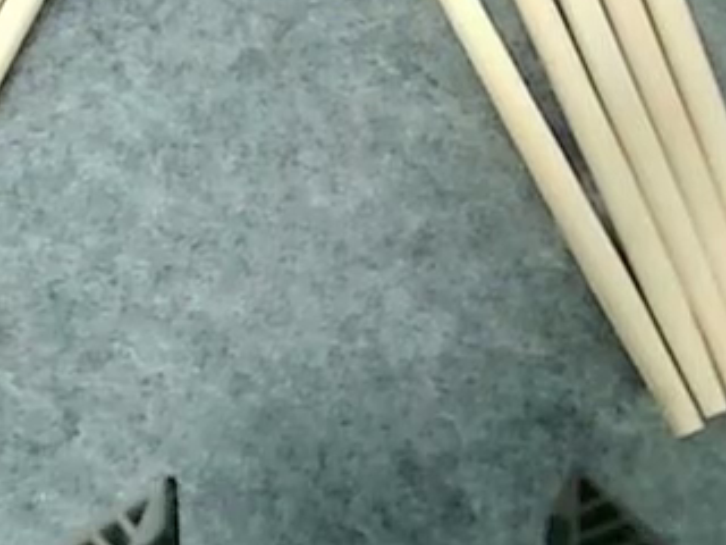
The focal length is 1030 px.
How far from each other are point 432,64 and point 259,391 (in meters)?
0.059

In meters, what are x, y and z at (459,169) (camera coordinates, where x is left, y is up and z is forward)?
(-0.015, 0.016, 0.163)

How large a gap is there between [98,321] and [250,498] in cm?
3.6

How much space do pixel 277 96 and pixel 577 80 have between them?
0.046 meters

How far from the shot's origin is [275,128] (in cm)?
16.4

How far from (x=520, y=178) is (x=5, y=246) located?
3.18 inches

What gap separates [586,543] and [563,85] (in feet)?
0.270

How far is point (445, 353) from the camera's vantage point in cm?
15.5

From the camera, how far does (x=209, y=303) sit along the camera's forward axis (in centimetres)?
15.6

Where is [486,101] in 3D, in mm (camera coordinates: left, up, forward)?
(-19, 27, 166)

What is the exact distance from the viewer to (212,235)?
0.522ft

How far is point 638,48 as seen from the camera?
16.6cm

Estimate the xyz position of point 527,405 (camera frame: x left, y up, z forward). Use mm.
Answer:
(-24, -20, 154)

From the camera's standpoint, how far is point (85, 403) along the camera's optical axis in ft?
0.497

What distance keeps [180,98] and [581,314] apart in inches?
2.80

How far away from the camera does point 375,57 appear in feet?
0.550

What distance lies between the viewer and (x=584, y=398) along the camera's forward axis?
6.07 inches

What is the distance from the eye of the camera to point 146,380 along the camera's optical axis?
0.501ft
